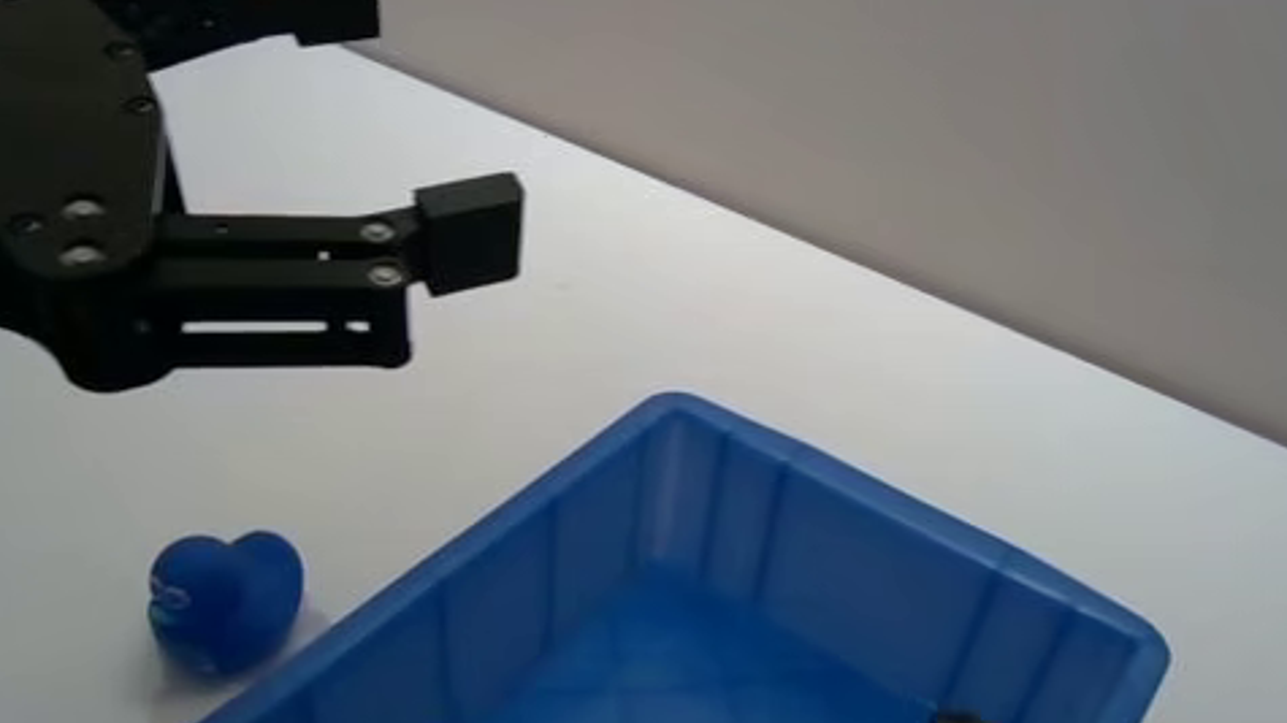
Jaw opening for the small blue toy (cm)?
About 4.4cm
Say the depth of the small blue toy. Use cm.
About 32.4cm
